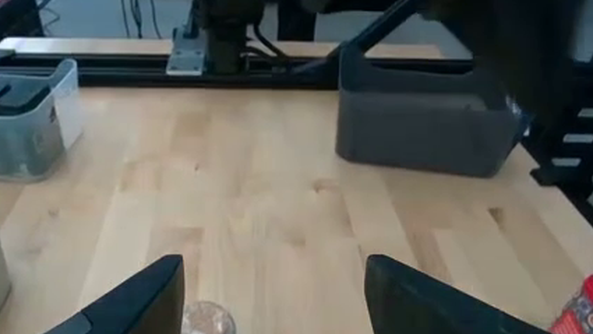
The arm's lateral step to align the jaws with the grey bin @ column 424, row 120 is 18.5 cm right.
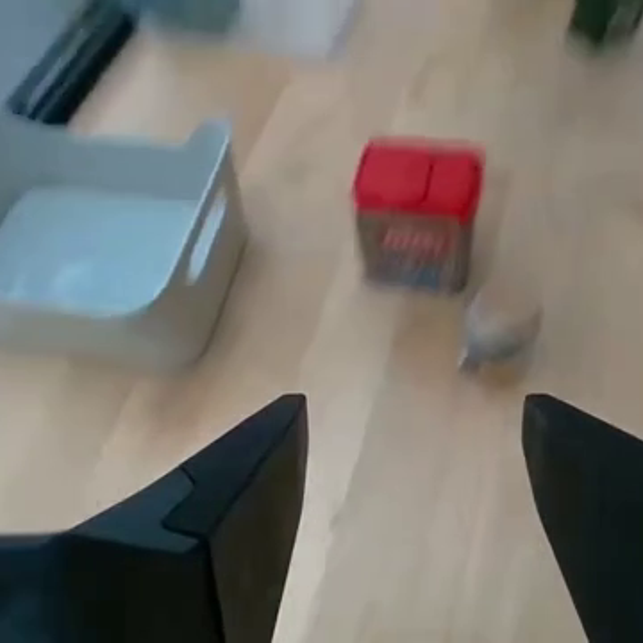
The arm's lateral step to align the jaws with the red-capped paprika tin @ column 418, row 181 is 2.0 cm right.
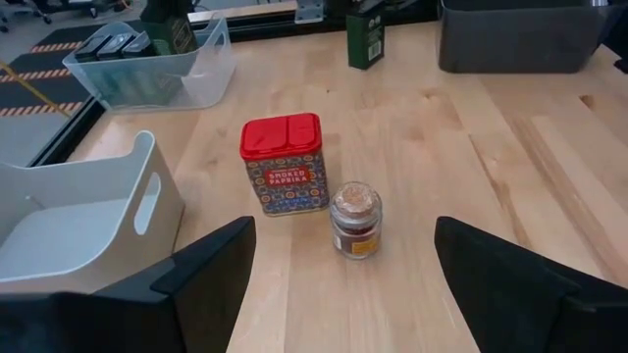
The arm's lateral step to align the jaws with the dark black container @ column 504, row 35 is 21.6 cm right.
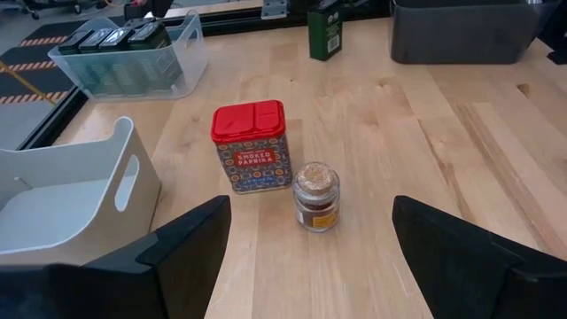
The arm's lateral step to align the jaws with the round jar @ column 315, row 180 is 1.3 cm right.
